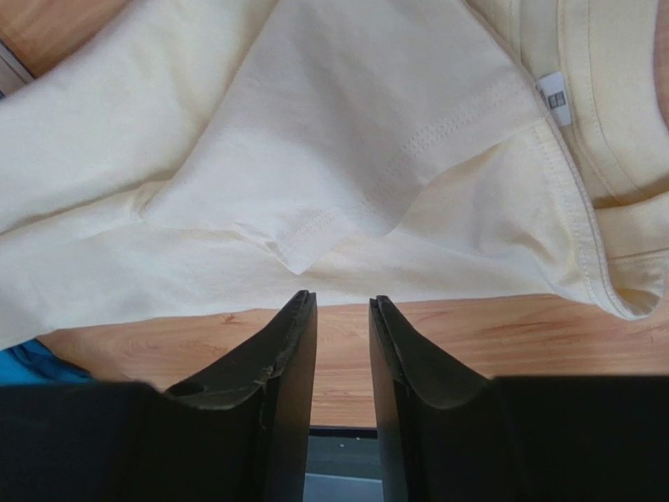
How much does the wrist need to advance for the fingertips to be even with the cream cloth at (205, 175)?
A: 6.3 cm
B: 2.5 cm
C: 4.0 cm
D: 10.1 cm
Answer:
D
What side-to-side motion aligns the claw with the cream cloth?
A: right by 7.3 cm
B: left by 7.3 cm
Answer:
B
